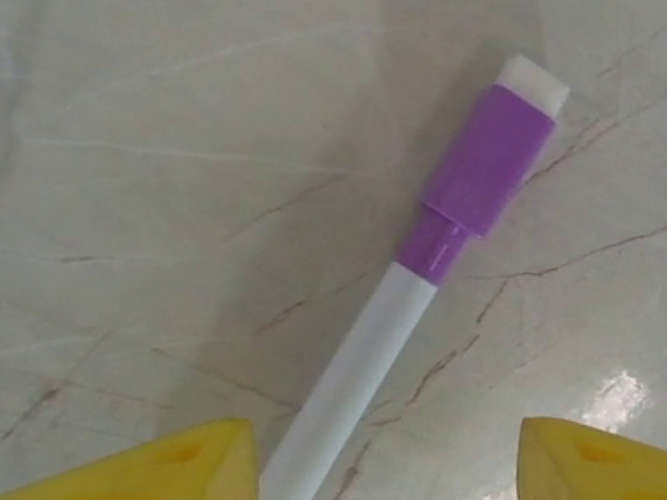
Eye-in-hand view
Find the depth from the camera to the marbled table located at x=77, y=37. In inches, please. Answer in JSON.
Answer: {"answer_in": 4.6}
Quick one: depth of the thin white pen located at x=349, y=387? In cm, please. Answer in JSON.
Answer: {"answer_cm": 12.4}
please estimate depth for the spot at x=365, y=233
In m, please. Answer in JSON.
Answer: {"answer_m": 0.123}
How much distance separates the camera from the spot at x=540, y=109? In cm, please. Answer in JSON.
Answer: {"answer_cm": 11.9}
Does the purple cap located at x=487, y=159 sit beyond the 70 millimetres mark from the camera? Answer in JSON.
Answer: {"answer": true}
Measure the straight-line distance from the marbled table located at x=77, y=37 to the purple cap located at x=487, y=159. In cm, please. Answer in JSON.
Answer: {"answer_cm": 7.3}
